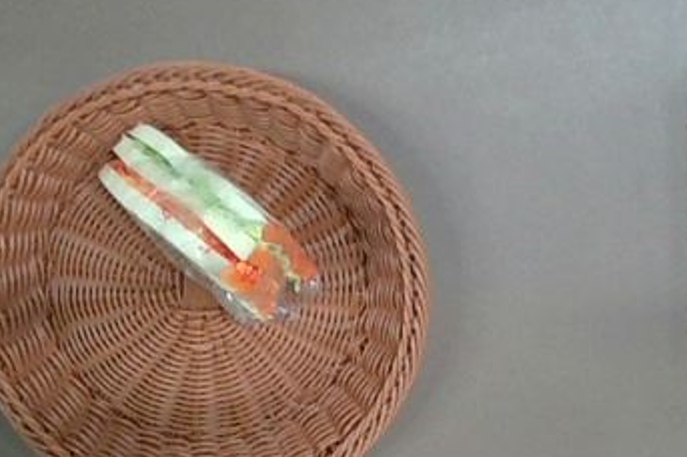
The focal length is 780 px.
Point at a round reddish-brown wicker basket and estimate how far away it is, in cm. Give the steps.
Location: (77, 423)
Edges: (34, 127), (361, 455)
Size in the image = √((361 - 34)² + (455 - 127)²) = 463 px
Actual size ≈ 28.9 cm
Distance from the camera = focal length × actual size / size in the image = 780 × 28.9 / 463 = 48.7 cm
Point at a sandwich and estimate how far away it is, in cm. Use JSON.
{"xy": [209, 225], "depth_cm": 44.7}
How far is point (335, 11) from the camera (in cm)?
52.6
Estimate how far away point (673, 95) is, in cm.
53.5
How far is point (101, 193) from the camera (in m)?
0.518
